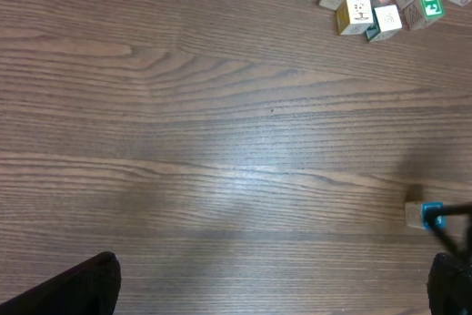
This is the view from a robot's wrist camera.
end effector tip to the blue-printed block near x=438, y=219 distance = 26.2 centimetres
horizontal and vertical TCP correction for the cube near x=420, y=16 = 19.1 centimetres to the right, 7.7 centimetres up
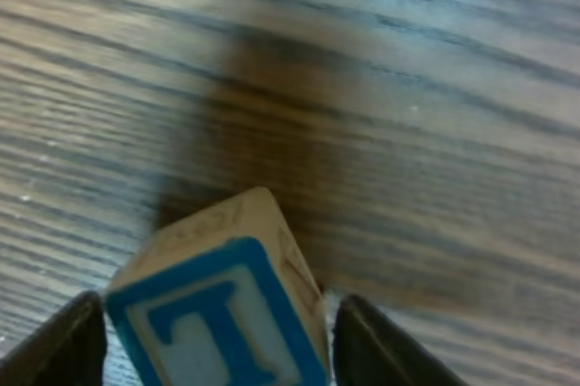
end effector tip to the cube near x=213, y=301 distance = 1.5 centimetres
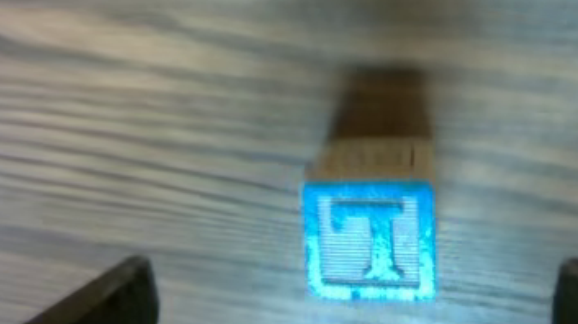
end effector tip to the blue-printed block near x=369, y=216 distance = 2.2 centimetres
